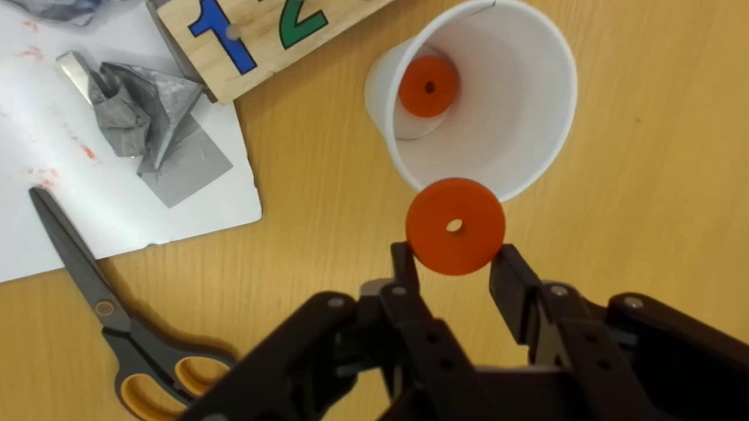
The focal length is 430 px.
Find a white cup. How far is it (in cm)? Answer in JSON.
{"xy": [514, 110], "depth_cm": 21.7}
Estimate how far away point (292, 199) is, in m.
0.286
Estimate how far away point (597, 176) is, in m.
0.328
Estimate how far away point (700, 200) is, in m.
0.358
